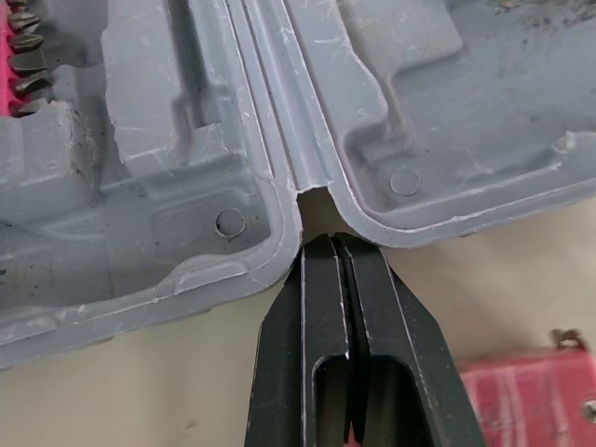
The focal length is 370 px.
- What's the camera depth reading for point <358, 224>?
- approx. 3 in
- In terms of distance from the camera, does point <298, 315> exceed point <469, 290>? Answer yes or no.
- no
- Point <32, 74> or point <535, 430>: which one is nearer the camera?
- point <535, 430>
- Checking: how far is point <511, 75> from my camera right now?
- approx. 4 in
